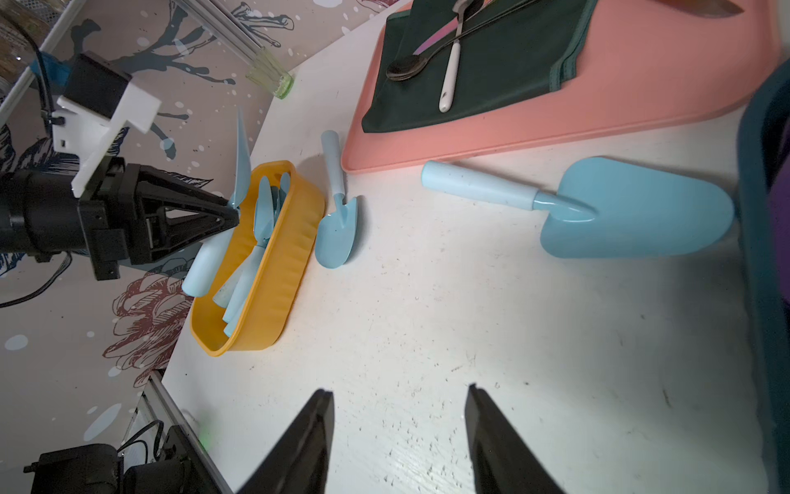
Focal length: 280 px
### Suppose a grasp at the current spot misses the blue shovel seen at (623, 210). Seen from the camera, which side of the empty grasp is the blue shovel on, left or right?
Right.

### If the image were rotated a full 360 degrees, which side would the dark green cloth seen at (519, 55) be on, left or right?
Right.

